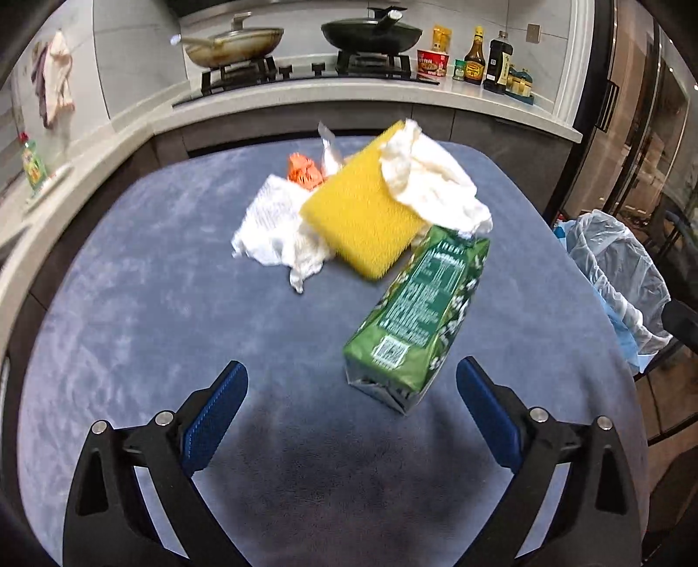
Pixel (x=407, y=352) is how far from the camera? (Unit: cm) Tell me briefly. Looks like 11.9 centimetres.
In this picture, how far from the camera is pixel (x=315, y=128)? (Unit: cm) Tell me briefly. 57.6 centimetres, roughly.
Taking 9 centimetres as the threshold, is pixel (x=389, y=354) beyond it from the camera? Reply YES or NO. YES
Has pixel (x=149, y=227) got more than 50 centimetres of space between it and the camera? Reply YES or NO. NO
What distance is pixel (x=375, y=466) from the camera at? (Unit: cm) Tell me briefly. It's roughly 12.6 centimetres from the lens.
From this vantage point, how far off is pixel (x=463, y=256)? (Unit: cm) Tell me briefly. Somewhere near 15.5 centimetres.
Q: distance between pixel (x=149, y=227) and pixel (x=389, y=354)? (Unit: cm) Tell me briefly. My estimate is 33.1 centimetres.
